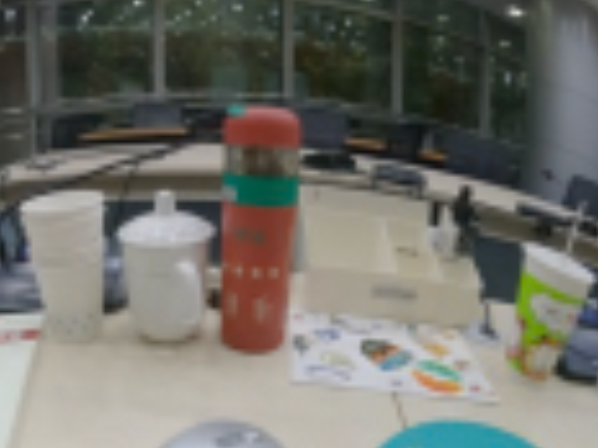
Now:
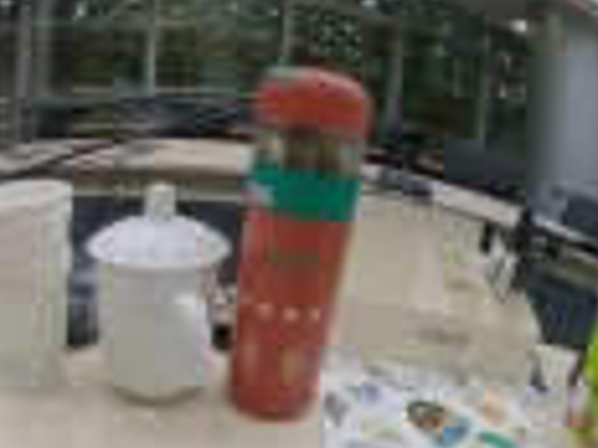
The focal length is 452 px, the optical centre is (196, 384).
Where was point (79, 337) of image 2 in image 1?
[112, 304]
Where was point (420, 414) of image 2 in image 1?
[371, 348]
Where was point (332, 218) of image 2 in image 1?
[280, 206]
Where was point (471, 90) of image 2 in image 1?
[474, 78]
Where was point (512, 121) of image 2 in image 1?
[518, 107]
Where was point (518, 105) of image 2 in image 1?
[521, 91]
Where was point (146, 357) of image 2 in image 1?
[160, 309]
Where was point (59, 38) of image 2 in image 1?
[66, 47]
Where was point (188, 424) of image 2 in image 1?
[192, 357]
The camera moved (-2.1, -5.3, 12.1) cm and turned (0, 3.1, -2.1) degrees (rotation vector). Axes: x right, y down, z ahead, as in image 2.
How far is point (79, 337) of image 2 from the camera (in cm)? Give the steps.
Same point in image 1: (112, 304)
Lens distortion: small
Without the rotation = (112, 304) rotated by (0, -3.1, 2.1) degrees = (89, 300)
Parallax in y = 300 - 337 = -37 px
Pixels from centre = 300 - 384 = -84 px
Depth = (focal length * move down - pixels from centre * move ahead) / parallax = (452 * (-5.3) - (-84) * 12.1) / (-37) = (-2395.6 - (-1016.4)) / (-37) = -1379.2 / (-37) = 37.3 cm
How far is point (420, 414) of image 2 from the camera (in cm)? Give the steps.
Same point in image 1: (371, 348)
Lens distortion: too large to triangulate
Estimated depth ≈ 32.7 cm
